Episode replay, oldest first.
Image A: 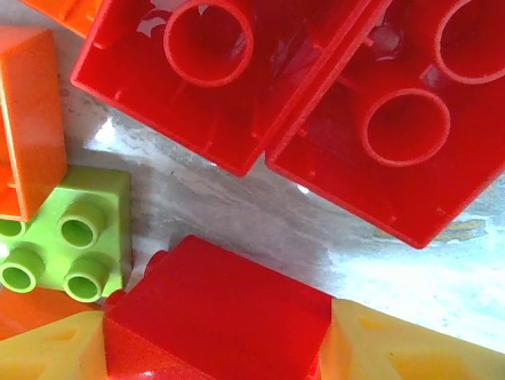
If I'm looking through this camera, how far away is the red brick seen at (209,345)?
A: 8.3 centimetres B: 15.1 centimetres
A
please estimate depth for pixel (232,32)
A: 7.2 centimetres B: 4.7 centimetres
A
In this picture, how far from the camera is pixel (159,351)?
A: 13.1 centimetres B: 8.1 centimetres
B
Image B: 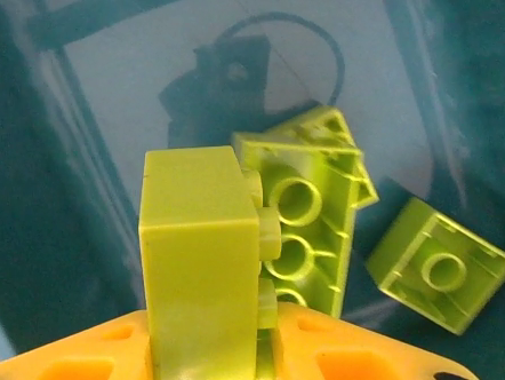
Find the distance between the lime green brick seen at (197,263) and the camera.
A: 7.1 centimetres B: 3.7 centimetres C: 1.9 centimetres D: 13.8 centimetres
A
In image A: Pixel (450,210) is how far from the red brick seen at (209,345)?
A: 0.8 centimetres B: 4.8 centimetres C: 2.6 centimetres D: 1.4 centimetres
B
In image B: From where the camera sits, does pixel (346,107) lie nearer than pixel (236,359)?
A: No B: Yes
A
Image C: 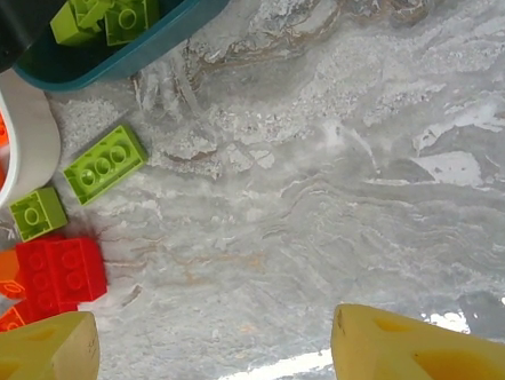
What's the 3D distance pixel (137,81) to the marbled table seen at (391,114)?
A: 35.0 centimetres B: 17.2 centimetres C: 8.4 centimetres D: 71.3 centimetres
B
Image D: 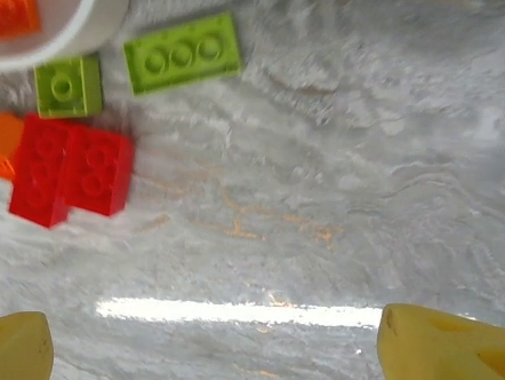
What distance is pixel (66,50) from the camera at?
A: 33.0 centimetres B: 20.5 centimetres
B
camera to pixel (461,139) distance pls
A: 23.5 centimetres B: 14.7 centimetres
A
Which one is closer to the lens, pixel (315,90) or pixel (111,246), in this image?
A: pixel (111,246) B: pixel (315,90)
B
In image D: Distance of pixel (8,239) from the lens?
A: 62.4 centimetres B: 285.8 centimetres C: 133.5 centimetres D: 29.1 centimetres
D
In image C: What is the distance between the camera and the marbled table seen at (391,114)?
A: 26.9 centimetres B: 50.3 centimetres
A
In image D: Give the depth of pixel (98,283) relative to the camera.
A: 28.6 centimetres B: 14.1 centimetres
A
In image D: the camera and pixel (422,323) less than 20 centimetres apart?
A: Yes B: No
A
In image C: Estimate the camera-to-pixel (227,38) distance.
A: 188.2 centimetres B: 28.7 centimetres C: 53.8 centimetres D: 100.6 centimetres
B
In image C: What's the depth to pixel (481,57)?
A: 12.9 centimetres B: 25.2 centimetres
B
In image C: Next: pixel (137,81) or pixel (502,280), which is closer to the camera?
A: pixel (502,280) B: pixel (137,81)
A
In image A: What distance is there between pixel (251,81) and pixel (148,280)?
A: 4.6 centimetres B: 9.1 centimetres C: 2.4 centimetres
A
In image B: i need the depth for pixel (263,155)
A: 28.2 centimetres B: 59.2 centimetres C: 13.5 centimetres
C
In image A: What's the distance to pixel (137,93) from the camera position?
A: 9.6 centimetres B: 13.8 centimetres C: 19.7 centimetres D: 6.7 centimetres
D
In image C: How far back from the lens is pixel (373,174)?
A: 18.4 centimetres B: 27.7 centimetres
B
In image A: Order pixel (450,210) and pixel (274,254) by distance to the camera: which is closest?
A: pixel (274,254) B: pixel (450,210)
B
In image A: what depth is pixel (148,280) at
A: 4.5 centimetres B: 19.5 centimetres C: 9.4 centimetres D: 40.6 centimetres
C
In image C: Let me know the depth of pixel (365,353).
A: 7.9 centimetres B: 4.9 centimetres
A
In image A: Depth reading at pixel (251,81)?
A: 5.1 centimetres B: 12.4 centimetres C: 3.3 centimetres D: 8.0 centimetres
D
